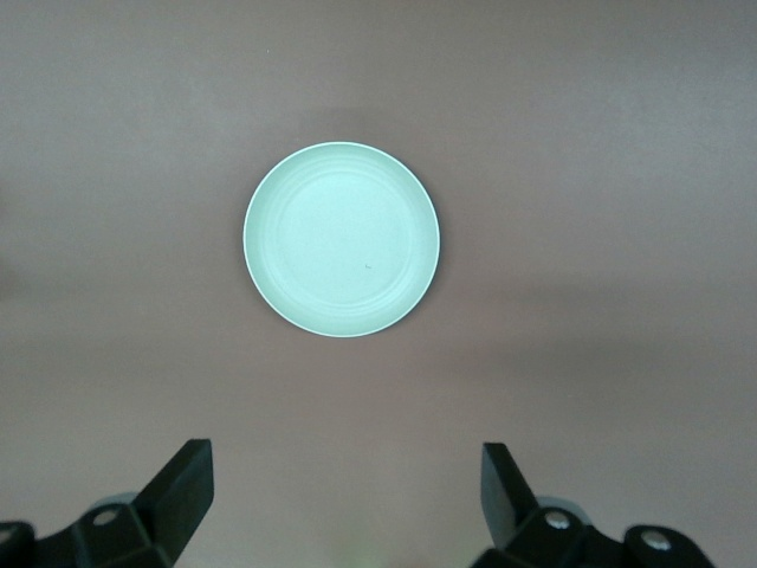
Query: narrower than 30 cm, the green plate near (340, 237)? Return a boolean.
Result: true
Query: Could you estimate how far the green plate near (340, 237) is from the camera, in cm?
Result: 54.6 cm, roughly.
